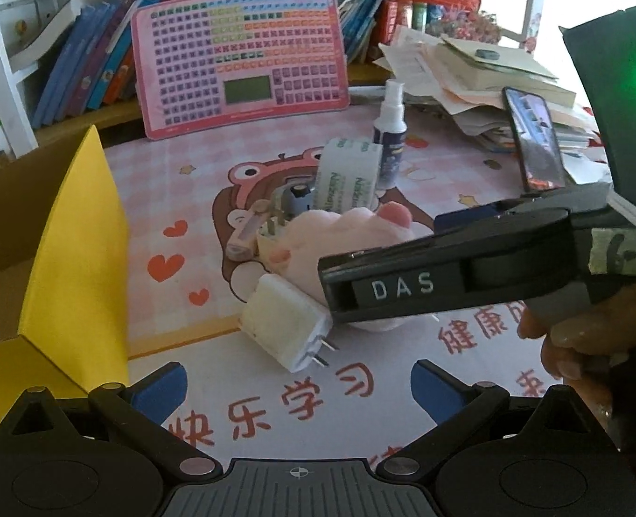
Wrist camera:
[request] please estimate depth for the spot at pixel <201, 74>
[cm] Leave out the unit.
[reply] 43.3
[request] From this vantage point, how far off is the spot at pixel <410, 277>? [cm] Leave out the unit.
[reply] 10.5
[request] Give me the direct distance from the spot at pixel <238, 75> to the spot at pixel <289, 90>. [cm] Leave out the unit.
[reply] 7.8
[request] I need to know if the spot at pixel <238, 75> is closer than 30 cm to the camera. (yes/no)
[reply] no
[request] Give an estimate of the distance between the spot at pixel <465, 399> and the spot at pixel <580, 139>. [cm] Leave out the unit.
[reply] 61.0
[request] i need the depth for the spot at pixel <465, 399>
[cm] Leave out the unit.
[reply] 9.5
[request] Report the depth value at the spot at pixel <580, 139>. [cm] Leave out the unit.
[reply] 46.1
